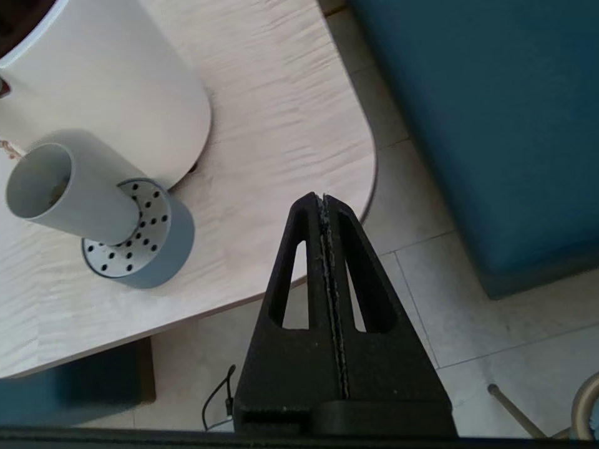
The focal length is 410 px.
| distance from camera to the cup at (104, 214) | 15.9in. |
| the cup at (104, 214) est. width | 3.1in. |
